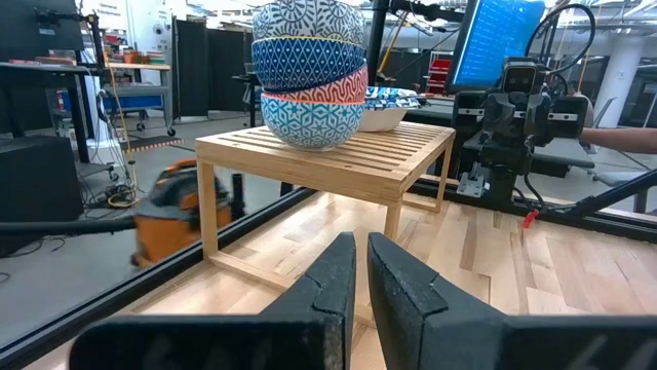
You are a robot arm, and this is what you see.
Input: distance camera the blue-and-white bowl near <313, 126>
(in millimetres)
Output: 328 millimetres
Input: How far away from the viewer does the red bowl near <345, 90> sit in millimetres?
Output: 325 millimetres
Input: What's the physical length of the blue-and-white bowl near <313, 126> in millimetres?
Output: 99 millimetres
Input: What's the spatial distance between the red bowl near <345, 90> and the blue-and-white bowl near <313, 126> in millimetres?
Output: 47 millimetres
